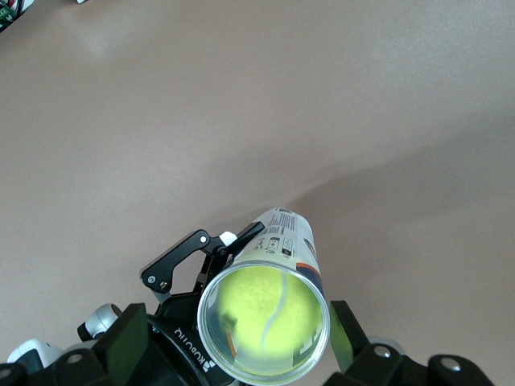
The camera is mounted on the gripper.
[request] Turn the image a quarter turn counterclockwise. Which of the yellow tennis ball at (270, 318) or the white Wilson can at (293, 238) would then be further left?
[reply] The white Wilson can
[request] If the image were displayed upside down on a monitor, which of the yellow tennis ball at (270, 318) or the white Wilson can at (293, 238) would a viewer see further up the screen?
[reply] The yellow tennis ball
